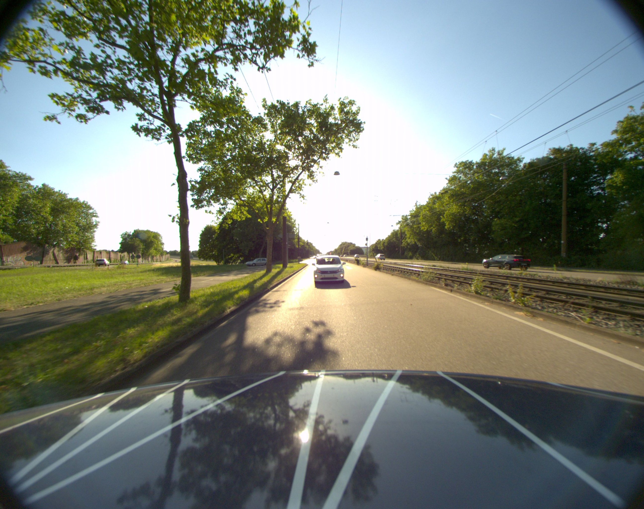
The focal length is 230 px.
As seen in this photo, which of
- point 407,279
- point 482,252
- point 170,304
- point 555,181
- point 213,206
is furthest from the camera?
point 482,252

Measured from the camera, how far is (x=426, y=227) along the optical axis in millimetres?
50138

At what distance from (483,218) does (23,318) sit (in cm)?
4578

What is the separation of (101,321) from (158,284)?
807 cm

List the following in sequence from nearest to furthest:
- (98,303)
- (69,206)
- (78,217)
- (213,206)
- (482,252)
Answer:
(98,303) < (213,206) < (482,252) < (69,206) < (78,217)

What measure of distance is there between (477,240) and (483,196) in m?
7.65

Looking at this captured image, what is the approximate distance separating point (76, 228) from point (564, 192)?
86711mm

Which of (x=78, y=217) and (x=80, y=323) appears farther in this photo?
(x=78, y=217)

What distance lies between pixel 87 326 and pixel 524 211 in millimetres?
40352

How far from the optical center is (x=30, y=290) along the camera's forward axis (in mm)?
11220

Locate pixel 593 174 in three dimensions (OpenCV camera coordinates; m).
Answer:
(32.12, -9.81, 26.92)

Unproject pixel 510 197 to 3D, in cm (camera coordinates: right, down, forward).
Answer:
(2560, -816, 3099)

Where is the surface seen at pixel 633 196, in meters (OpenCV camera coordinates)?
(30.70, -5.99, 22.39)

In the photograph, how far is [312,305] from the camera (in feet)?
24.7

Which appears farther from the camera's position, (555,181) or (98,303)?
(555,181)

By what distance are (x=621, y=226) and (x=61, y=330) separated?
36408mm

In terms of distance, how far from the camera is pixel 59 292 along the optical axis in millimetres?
11008

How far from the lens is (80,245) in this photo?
5980cm

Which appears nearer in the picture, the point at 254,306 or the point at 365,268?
the point at 254,306

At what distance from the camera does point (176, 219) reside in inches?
255

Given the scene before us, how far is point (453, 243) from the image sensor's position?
1792 inches

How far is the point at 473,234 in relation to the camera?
39325mm

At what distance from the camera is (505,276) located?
15.0m
